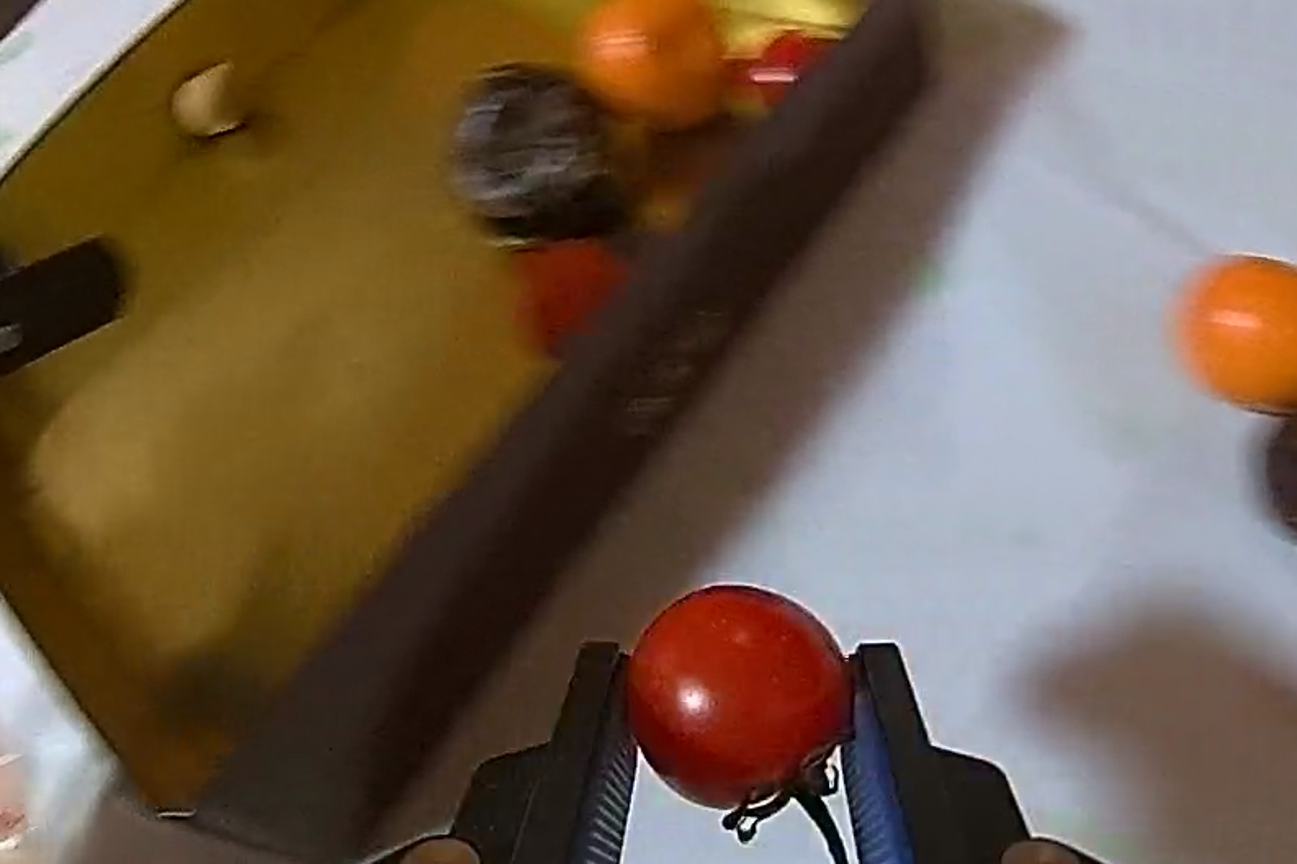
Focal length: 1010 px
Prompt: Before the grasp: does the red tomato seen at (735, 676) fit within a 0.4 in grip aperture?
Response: no

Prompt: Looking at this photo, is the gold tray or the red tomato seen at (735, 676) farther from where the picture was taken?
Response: the gold tray

